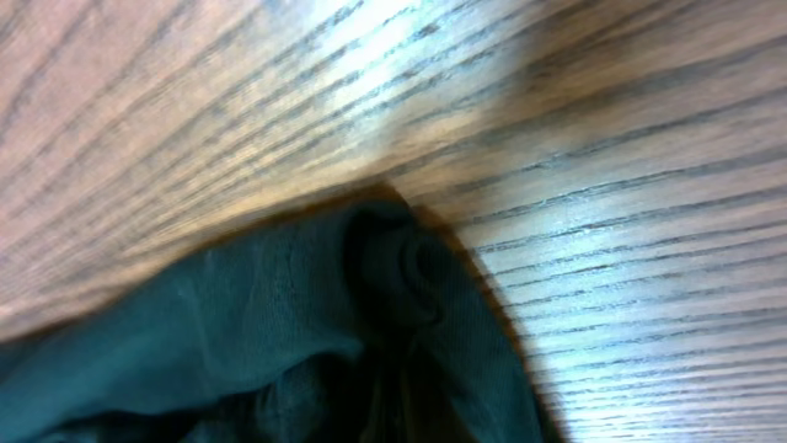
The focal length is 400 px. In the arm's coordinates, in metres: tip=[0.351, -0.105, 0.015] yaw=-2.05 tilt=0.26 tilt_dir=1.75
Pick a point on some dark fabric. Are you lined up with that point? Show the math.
Dark fabric: pixel (308, 332)
Going straight down, the gripper lands at: (398, 328)
Error right in the image ≈ -0.025 m
Error up in the image ≈ -0.003 m
Image right, in the arm's axes = (cos(yaw), sin(yaw)) = (cos(-2.05), sin(-2.05)) = (-0.461, -0.887)
Image up, in the arm's axes = (-sin(yaw), cos(yaw)) = (0.887, -0.461)
Move = error right × image right + error up × image up = -0.025 × (-0.461, -0.887) + (-0.003) × (0.887, -0.461) = (0.009, 0.024) m
New position = tip + move = (0.351, -0.105) + (0.009, 0.024) = (0.360, -0.081) m
Distance to move = √(0.009² + 0.024²) = 0.026 m
Lined up (within 0.02 m)? 0.026 ≥ 0.02, so no
